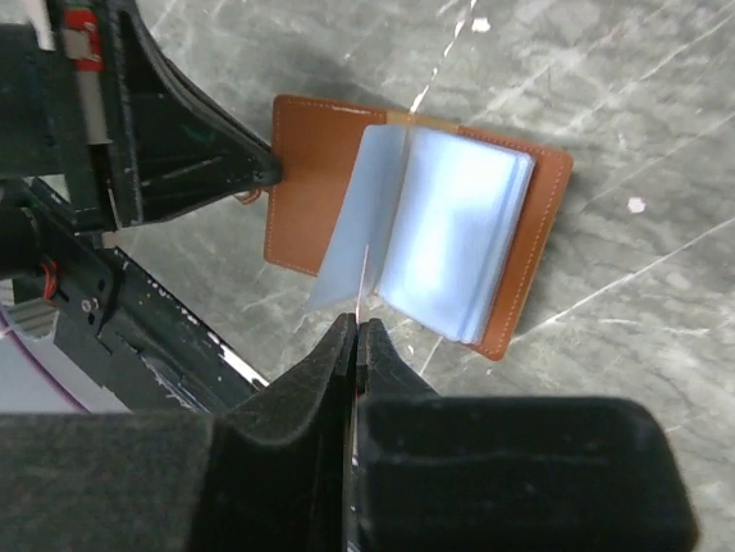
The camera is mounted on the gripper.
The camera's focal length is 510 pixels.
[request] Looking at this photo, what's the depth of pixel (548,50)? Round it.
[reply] Approximately 0.23m
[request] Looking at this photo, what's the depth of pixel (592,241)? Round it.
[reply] Approximately 0.24m
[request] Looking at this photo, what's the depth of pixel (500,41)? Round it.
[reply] Approximately 0.24m
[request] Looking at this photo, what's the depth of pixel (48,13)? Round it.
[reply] Approximately 0.16m
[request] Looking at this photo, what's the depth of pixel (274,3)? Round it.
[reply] Approximately 0.28m
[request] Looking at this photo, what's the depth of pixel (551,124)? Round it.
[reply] Approximately 0.23m
